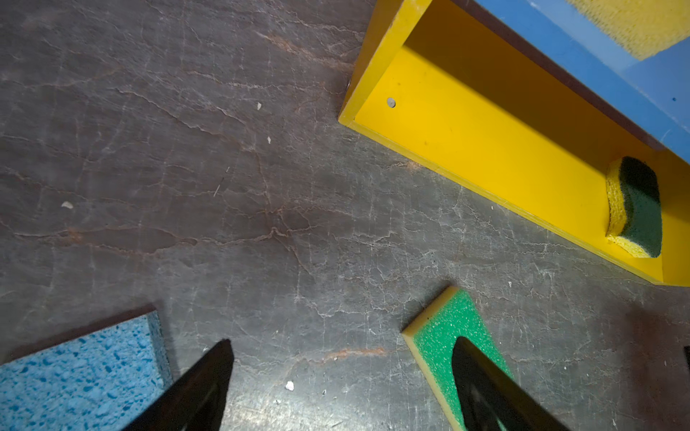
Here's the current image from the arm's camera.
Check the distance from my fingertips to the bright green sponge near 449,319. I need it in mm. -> 153 mm.
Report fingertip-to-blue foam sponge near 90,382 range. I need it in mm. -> 154 mm.
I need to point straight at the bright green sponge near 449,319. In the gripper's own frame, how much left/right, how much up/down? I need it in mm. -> Right by 93 mm, down by 84 mm.
